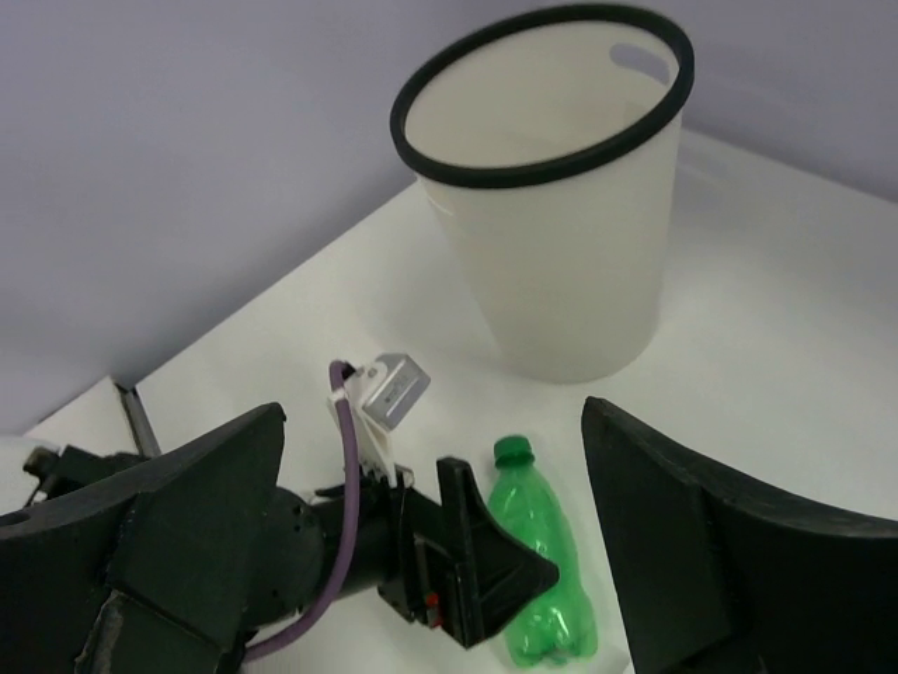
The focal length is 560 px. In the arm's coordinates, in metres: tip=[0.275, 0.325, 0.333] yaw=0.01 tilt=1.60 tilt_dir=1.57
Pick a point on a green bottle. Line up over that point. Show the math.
Green bottle: pixel (553, 632)
Where the gripper would land: (554, 640)
Gap right in the picture ≈ 0.000 m
Gap up in the picture ≈ 0.004 m
Picture right, in the arm's axes = (cos(yaw), sin(yaw)) = (cos(0.01), sin(0.01)) = (1.000, 0.010)
Picture up, in the arm's axes = (-sin(yaw), cos(yaw)) = (-0.010, 1.000)
Move = gap right * picture right + gap up * picture up = 0.000 * (1.000, 0.010) + 0.004 * (-0.010, 1.000) = (0.000, 0.004) m
Goal = tip + move = (0.275, 0.325) + (0.000, 0.004) = (0.275, 0.329) m
Length of the move = sqrt(0.000^2 + 0.004^2) = 0.004 m
Already lined up (within 0.02 m)? 0.004 < 0.02, so yes
